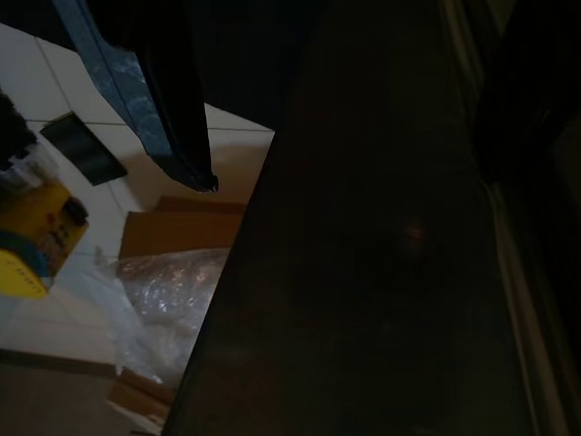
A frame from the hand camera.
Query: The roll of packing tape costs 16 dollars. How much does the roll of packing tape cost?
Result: 16 dollars
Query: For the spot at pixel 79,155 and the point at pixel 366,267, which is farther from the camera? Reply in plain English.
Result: As for the spot at pixel 79,155 and the point at pixel 366,267, the farther away is the spot at pixel 79,155.
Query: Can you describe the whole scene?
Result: The scene is dimly lit, and a large dark surface fills much of the view. To the left is a pale tiled floor with brown cardboard, crinkled clear plastic, a flat dark rectangular object and a yellow item. A dark, pointed piece, probably part of the gripper, reaches in from the top.
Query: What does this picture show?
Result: It shows a dim indoor view past a large dark surface to a light tiled floor with cardboard, clear plastic wrapping and a yellow item on it.
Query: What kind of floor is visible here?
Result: A light tiled floor
